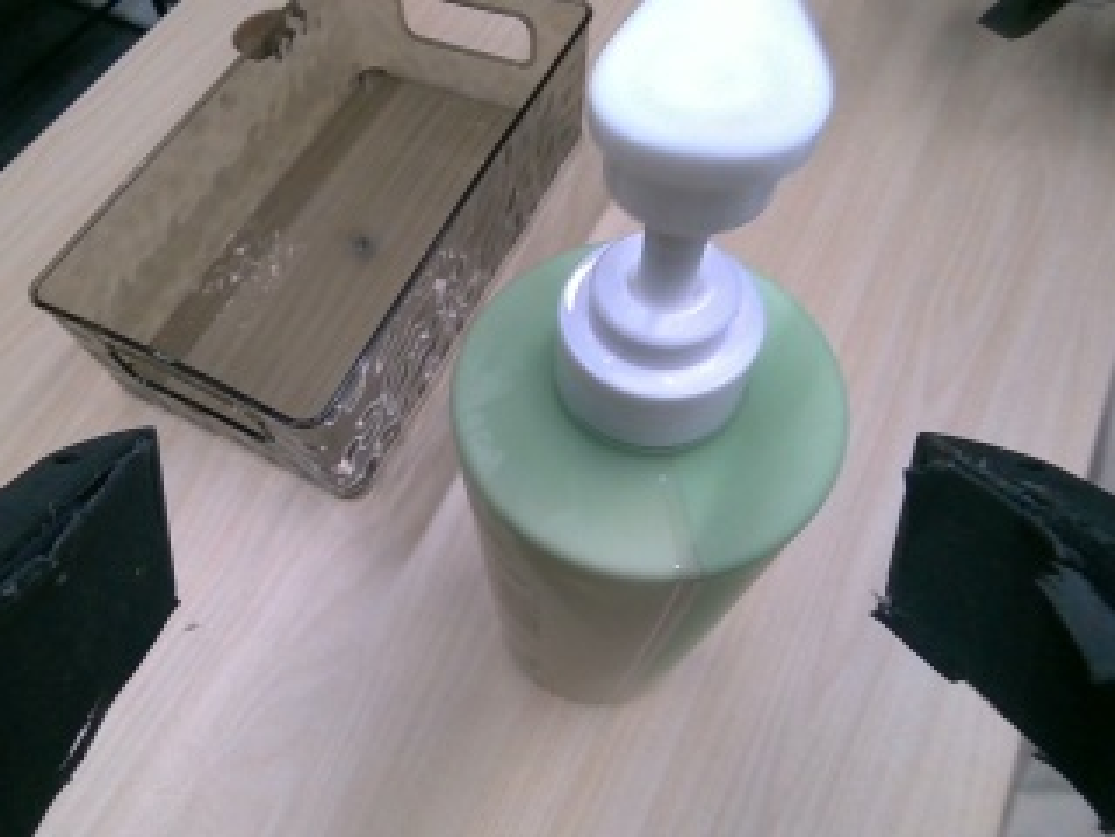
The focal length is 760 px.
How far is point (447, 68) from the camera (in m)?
0.449
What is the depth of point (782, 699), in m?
0.290
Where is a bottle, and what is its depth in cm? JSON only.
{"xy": [653, 416], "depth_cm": 12.7}
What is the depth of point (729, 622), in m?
0.305
